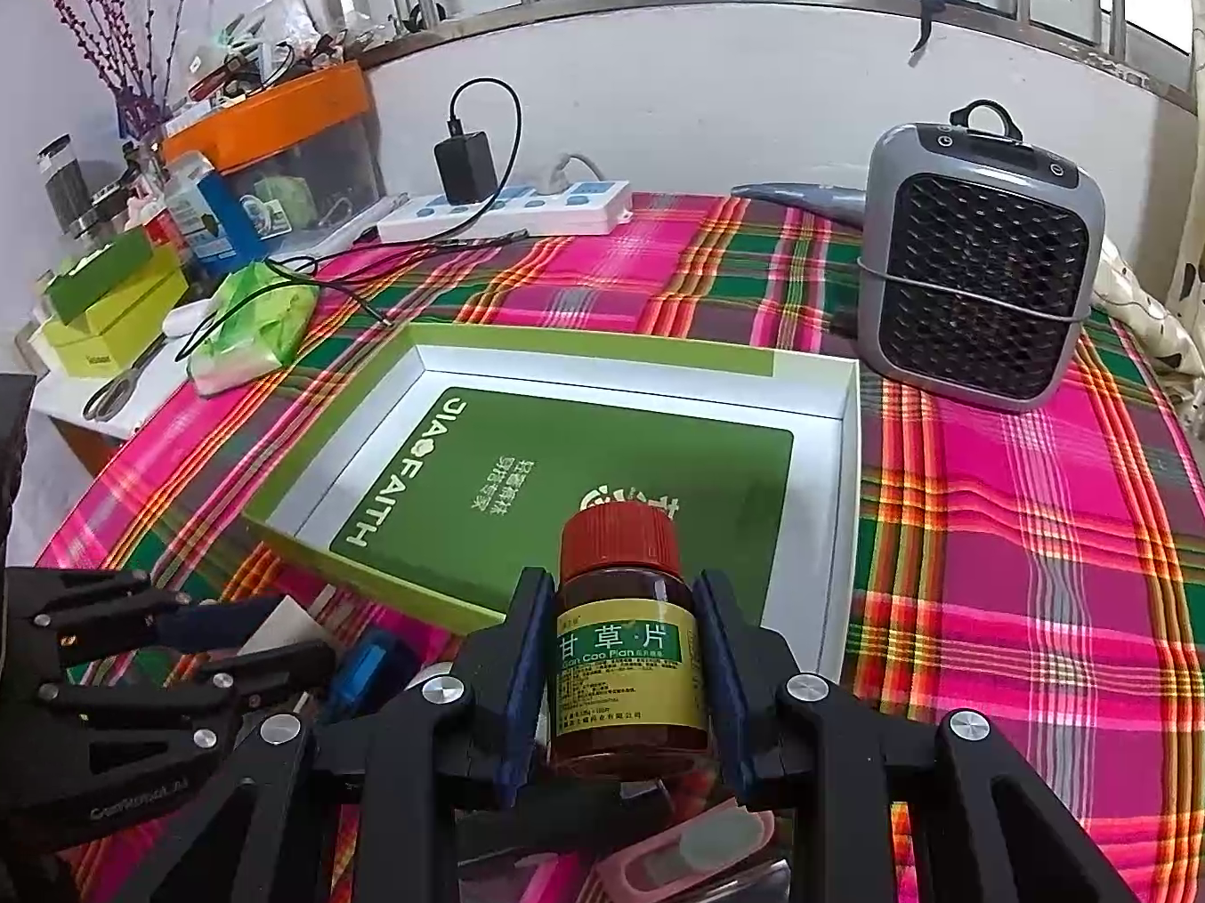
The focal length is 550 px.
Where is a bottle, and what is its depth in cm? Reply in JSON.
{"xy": [628, 688], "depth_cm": 8.8}
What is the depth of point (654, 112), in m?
0.530
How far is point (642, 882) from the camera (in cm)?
10.8
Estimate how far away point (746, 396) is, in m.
0.249
